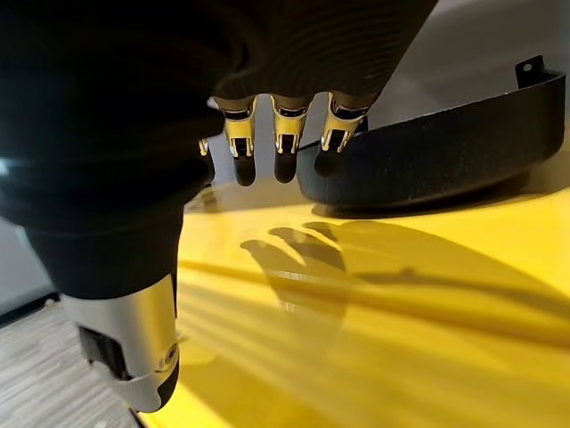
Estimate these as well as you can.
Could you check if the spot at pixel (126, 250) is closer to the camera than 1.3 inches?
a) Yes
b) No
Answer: b) No
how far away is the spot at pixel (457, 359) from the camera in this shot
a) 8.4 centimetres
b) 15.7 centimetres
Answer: a) 8.4 centimetres
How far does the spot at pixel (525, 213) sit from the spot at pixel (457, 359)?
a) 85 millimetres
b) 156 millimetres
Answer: a) 85 millimetres
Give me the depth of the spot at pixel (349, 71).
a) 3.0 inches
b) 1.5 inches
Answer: a) 3.0 inches
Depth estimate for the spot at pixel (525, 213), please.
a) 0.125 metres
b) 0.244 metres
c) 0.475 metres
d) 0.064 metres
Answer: a) 0.125 metres
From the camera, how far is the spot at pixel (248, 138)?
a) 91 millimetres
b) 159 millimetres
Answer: b) 159 millimetres
